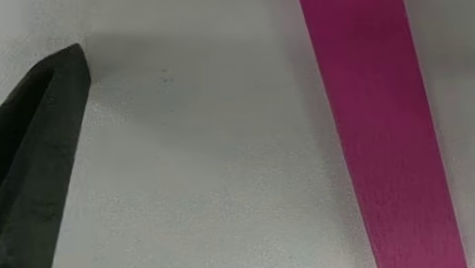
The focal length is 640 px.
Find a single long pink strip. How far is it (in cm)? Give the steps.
Pixel: (357, 62)
Opposite edges: (314, 52), (409, 27)
Apparent span = sqrt((409 - 314)^2 + (52 - 27)^2) = 98 px
Physical span ≈ 1.8 cm
Depth = focal length * physical span / apparent span = 640 * 1.8 / 98 = 11.8 cm
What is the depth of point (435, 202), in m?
0.129
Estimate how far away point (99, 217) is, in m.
0.136
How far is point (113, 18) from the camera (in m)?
0.122
